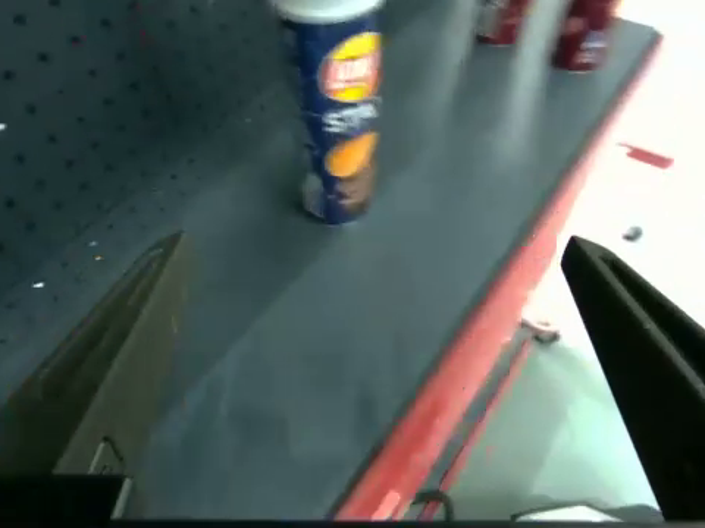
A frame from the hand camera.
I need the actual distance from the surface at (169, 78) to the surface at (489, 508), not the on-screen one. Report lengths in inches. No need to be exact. 46 inches
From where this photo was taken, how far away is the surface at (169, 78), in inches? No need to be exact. 16 inches
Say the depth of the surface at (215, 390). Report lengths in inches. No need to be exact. 14 inches
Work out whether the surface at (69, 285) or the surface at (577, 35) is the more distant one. The surface at (577, 35)
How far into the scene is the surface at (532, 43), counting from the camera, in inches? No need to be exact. 25 inches
